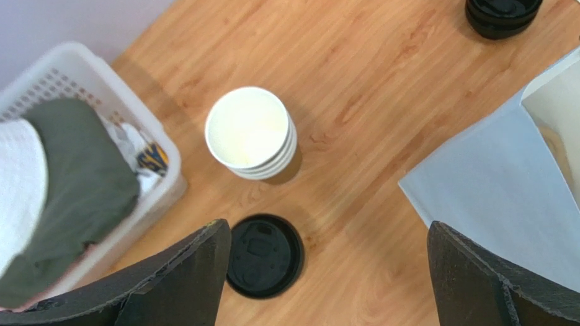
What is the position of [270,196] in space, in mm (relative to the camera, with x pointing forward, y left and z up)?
(532, 24, -45)

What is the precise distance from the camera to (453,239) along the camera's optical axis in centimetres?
11.8

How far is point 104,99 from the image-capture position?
0.609 meters

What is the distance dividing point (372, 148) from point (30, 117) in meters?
0.435

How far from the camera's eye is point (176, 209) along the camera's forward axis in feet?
1.846

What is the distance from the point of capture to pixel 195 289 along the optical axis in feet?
0.374

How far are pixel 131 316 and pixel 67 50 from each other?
1.840 feet

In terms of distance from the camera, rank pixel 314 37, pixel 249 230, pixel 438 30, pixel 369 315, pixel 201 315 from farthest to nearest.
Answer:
pixel 314 37 > pixel 438 30 > pixel 369 315 > pixel 249 230 > pixel 201 315

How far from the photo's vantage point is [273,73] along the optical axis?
0.584 meters

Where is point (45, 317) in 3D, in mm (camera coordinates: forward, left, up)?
(65, 38, -24)

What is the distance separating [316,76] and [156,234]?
12.12 inches

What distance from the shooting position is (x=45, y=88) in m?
0.568

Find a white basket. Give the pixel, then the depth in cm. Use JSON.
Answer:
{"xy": [67, 85], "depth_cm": 58.1}

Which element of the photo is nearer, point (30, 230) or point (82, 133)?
point (30, 230)

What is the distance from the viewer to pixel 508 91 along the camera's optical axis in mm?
491

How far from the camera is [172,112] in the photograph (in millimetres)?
609

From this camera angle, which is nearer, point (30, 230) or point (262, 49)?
point (30, 230)

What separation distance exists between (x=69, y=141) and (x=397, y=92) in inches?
16.06
